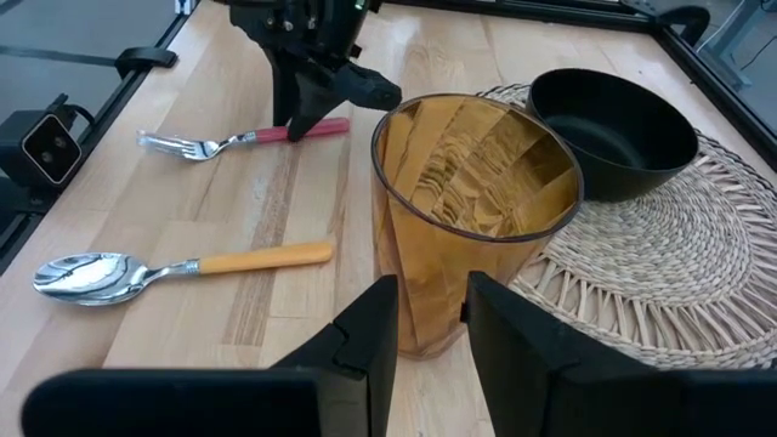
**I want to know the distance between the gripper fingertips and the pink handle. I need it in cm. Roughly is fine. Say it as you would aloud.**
Thirty-three centimetres.

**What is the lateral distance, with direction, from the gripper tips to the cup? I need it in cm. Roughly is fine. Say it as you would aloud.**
Four centimetres to the right.

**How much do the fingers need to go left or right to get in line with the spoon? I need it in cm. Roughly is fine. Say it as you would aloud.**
Twenty centimetres to the left.

